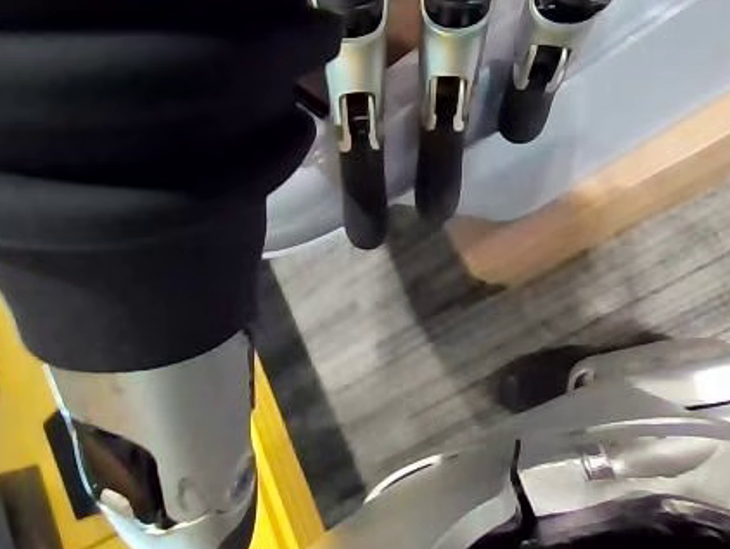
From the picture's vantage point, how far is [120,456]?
78mm

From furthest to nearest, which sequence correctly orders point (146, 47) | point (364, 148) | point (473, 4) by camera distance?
1. point (364, 148)
2. point (473, 4)
3. point (146, 47)

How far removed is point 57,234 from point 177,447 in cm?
4.0

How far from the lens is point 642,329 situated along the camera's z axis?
0.561 metres

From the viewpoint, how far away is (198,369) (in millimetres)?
73

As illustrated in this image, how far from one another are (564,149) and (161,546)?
0.665ft

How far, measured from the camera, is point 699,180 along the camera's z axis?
489mm

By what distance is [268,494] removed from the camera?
0.501 meters

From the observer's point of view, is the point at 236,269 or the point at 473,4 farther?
the point at 473,4

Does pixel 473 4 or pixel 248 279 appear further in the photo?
pixel 473 4

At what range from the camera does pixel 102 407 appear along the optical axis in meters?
0.072

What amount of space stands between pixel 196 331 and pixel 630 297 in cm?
58.6

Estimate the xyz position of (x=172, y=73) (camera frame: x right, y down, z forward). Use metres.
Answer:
(-0.017, -0.018, 0.046)

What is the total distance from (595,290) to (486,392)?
0.554 feet

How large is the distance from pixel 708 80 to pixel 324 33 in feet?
0.777

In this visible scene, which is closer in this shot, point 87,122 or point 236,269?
point 87,122

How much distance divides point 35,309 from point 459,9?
0.288ft

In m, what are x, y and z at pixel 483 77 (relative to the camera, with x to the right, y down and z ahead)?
(0.030, -0.051, 0.133)

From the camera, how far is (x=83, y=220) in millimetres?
52

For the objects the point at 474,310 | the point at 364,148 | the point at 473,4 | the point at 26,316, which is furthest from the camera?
the point at 474,310

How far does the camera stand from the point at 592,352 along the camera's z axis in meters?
0.578

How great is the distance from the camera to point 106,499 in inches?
3.39

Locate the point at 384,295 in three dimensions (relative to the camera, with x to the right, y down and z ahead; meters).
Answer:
(0.027, 0.027, 0.684)
